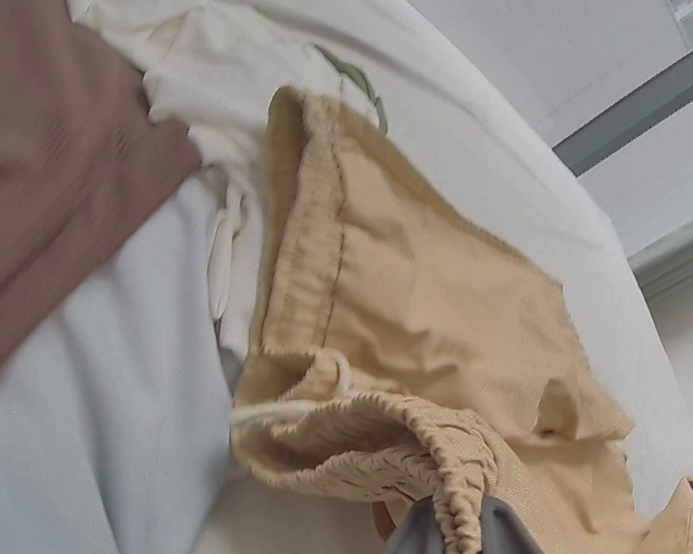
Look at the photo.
What distance is the spot at pixel (590, 209) from the camera at?
a. 232.7 cm
b. 53.3 cm
c. 25.5 cm
d. 111.4 cm
d
What distance is the spot at pixel (261, 101) from the camera at?
a. 21.6 cm
b. 11.8 cm
a
What distance is the spot at pixel (234, 271) from the camera at?
a. 17.0 cm
b. 32.0 cm
a
What distance is the spot at pixel (148, 456) from the camera at?
a. 5.5 cm
b. 8.2 cm
c. 12.1 cm
c
What distance is the spot at pixel (502, 245) from the camera at?
a. 39.3 cm
b. 18.5 cm
c. 83.5 cm
d. 177.6 cm
a
What distance is the spot at pixel (455, 182) from the camera at?
a. 31.0 cm
b. 44.1 cm
b
